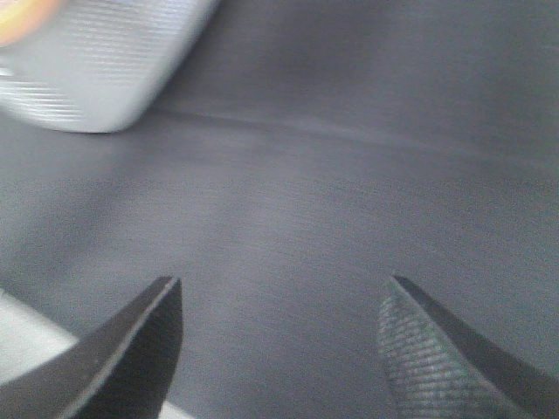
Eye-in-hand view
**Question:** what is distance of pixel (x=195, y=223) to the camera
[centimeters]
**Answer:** 45.4 centimetres

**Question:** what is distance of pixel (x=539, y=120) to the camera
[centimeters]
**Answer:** 39.4 centimetres

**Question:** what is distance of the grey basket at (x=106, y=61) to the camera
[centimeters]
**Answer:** 49.8 centimetres

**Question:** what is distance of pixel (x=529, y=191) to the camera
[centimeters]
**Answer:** 36.5 centimetres

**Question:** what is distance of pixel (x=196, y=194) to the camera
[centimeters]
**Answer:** 47.2 centimetres

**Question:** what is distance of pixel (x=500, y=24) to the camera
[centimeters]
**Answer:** 46.2 centimetres

